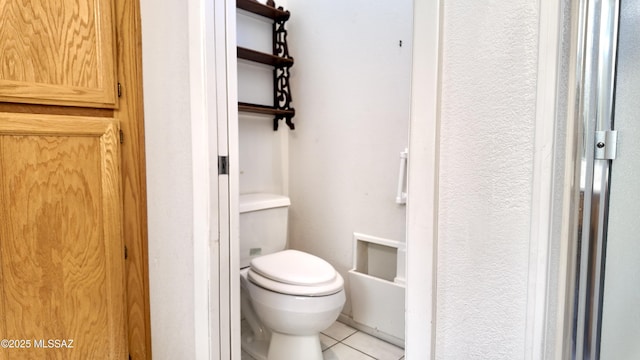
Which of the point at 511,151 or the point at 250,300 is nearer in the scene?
the point at 511,151

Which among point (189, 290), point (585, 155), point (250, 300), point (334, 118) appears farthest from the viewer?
point (334, 118)

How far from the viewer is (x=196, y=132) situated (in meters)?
1.08

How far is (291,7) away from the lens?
2.17m

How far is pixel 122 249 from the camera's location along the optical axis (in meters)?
1.34

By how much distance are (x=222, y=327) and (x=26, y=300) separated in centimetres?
63

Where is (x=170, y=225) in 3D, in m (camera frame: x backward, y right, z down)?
(-1.24, -0.50, 0.15)

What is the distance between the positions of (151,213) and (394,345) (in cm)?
128

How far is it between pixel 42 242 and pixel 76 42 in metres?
0.66

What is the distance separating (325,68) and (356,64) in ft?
0.69

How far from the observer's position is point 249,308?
187 cm

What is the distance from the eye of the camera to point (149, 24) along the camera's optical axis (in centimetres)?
126

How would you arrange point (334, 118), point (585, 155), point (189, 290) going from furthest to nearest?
point (334, 118), point (189, 290), point (585, 155)

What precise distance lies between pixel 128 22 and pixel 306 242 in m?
1.43

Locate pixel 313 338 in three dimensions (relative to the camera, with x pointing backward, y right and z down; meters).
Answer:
(-1.63, -0.03, 0.70)

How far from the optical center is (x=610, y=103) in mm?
525

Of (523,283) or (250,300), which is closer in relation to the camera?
(523,283)

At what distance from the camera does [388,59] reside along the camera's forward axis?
179 centimetres

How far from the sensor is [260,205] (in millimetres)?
1848

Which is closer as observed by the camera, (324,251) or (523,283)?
(523,283)

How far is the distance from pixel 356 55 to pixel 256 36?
587 millimetres

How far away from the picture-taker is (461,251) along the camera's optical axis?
62 centimetres

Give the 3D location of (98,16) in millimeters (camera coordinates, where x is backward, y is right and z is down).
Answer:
(-1249, -746, -551)
